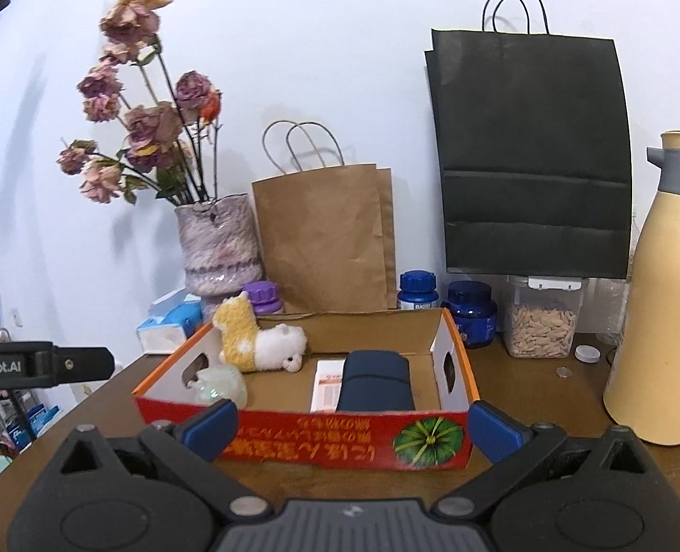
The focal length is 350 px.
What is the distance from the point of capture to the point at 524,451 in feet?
0.221

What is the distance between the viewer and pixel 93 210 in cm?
71.8

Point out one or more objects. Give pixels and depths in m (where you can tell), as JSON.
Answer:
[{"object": "tall cream flask", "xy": [666, 300]}, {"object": "cup", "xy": [220, 385], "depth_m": 0.340}, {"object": "seed container", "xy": [540, 319], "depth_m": 0.408}, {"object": "dark navy cylinder", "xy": [377, 381], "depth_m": 0.322}, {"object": "white leaflet", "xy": [327, 385], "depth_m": 0.371}]

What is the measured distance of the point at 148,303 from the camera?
73.8 centimetres

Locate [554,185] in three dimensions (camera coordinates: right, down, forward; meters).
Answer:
(0.254, -0.117, 0.358)

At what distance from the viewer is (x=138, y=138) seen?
385mm

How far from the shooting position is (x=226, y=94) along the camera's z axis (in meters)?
0.552

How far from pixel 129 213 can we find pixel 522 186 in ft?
2.483

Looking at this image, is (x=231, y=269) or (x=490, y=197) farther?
(x=231, y=269)

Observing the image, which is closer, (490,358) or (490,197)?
(490,197)

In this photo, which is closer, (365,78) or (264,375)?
(264,375)

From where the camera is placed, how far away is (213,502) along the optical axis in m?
0.051

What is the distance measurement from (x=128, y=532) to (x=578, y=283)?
47.5 cm

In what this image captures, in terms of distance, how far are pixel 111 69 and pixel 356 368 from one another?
498 millimetres

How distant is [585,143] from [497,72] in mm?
137

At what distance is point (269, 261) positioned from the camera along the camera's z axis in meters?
0.557

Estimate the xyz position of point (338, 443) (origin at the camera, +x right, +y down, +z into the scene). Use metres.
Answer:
(-0.002, 0.137, 0.265)

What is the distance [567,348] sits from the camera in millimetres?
409
